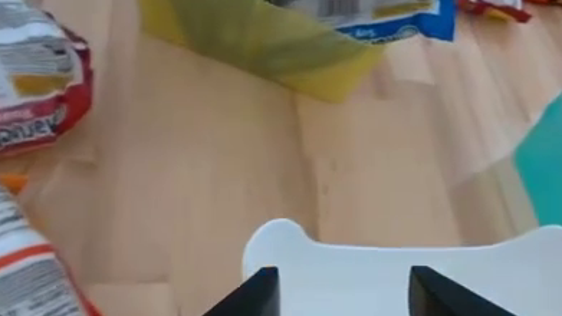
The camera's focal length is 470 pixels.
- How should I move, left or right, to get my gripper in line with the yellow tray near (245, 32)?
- Left.
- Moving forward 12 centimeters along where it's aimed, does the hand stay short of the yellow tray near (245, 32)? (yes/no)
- Yes.
